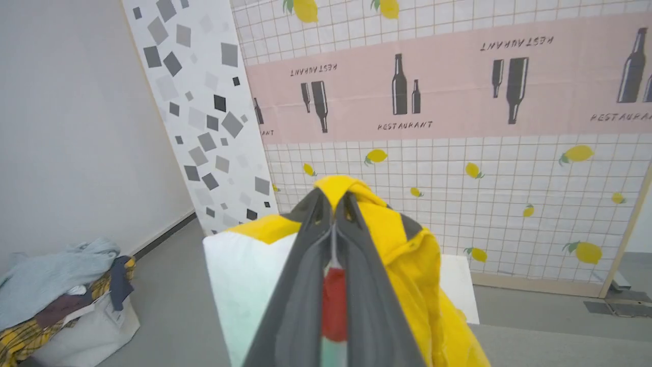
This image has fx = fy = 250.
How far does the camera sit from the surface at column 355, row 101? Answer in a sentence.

The surface at column 355, row 101 is at a depth of 83.1 centimeters.

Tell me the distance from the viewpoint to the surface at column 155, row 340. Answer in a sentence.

The surface at column 155, row 340 sits 93.5 centimeters from the camera.

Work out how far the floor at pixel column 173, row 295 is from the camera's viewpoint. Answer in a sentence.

Along the camera's viewing axis, the floor at pixel column 173, row 295 is 113.9 centimeters out.

